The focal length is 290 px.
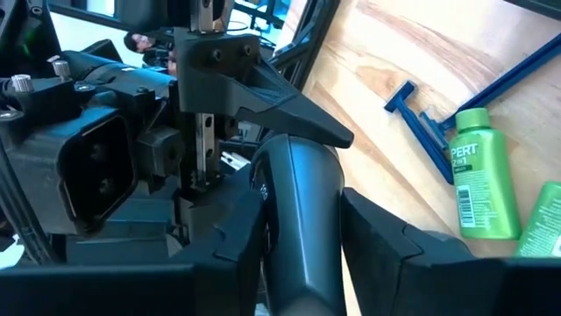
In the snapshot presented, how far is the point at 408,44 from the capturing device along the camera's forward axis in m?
0.310

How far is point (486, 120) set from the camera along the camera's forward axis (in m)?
0.217

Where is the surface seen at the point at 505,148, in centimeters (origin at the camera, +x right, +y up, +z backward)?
(16.6, 0.7, -20.7)

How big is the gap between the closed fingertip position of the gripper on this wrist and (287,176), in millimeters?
14

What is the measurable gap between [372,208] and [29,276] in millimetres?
78

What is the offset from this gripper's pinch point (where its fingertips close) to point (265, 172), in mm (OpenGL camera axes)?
(-16, 13, -5)

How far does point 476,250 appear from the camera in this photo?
0.225m

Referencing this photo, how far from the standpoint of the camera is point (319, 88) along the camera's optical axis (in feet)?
1.536

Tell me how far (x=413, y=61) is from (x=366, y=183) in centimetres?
14.5

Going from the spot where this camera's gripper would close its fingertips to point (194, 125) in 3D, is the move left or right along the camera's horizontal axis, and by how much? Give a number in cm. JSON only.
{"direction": "left", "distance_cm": 5.5}

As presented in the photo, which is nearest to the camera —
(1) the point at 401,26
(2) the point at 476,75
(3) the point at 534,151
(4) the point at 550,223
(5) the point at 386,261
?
(5) the point at 386,261

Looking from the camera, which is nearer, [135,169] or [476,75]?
[135,169]

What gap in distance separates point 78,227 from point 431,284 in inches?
5.09

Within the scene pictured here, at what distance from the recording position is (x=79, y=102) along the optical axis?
0.125 m

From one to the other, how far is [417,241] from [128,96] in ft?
0.437

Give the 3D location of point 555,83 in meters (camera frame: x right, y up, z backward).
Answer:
(0.190, 0.051, -0.194)

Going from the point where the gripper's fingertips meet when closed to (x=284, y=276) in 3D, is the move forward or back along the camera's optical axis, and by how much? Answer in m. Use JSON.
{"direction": "back", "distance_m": 0.025}

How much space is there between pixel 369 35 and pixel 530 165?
9.67 inches

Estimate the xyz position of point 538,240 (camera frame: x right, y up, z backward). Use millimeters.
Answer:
(158, -50, -172)

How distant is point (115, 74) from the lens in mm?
145

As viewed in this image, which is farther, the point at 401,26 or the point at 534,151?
the point at 401,26

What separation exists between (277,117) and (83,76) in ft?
0.333

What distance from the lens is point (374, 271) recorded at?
74mm

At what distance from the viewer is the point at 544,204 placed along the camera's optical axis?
0.567 feet

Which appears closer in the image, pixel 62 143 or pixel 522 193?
pixel 62 143

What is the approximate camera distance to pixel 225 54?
0.429ft

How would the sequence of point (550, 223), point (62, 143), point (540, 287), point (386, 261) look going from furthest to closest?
point (550, 223) → point (62, 143) → point (386, 261) → point (540, 287)
